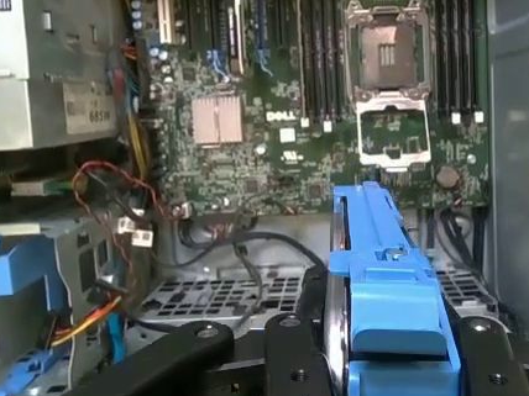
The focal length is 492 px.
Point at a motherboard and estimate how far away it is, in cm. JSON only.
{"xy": [307, 63], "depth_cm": 44.6}
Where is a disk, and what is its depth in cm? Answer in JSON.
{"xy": [382, 315], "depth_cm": 9.9}
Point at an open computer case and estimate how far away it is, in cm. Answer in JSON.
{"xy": [528, 88], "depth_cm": 36.2}
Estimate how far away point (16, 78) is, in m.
0.304
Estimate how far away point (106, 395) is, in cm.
8.5
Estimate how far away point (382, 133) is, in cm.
45.2
